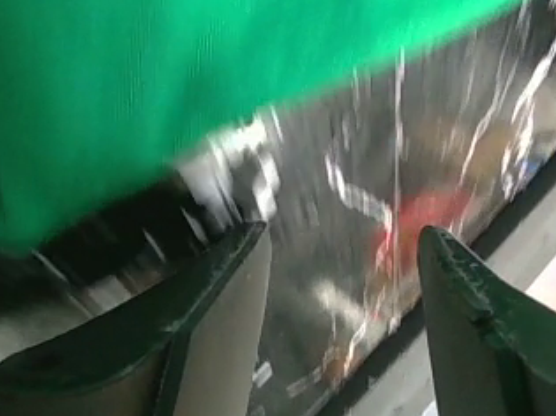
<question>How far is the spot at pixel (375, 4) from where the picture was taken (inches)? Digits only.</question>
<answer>5.2</answer>
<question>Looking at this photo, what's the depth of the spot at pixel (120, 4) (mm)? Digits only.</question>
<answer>92</answer>
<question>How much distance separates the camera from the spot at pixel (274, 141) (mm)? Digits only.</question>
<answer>139</answer>
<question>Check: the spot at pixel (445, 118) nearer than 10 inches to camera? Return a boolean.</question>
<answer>true</answer>
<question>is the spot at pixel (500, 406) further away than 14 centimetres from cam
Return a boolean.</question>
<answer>false</answer>
